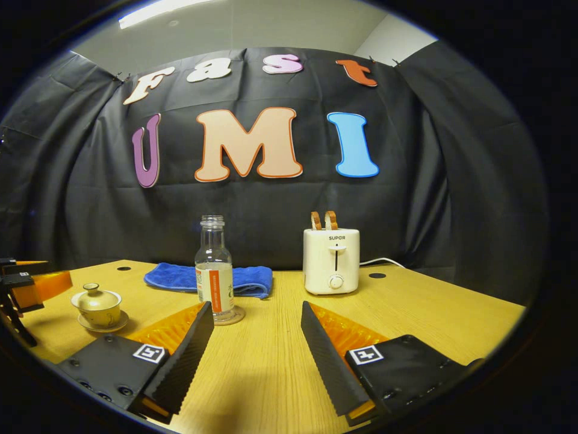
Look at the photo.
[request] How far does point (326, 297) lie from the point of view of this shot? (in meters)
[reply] 0.379 m
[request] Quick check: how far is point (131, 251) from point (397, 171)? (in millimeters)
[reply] 1097 mm
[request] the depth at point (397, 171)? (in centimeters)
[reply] 61.5 cm
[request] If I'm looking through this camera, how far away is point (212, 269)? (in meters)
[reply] 0.251 m
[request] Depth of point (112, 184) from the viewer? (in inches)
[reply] 21.0 in
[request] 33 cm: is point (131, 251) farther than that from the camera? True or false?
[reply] true
